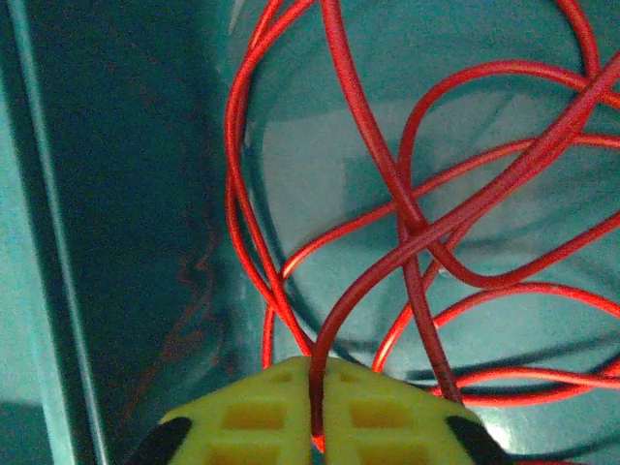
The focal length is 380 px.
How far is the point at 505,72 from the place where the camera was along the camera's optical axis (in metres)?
0.104

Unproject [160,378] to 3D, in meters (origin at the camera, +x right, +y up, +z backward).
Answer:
(-0.038, -0.036, -0.095)

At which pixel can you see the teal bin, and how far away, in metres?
(146, 194), 0.094 metres

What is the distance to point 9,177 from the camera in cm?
6.5

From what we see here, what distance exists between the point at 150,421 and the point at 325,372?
0.151ft

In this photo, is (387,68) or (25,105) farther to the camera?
(387,68)

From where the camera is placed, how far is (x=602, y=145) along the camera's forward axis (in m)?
0.105

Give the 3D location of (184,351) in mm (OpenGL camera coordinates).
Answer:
(-35, -32, -105)

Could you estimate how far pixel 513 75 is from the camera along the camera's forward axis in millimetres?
107

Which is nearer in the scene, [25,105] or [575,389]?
[25,105]

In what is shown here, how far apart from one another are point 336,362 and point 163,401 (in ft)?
0.153

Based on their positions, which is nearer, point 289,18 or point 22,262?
point 22,262

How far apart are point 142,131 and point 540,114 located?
0.109m

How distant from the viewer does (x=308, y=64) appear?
117 millimetres

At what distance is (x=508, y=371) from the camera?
120 mm

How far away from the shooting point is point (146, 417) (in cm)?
9.0

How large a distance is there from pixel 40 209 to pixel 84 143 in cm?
1.7

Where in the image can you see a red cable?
(415, 231)

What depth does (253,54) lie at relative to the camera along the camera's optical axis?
113mm
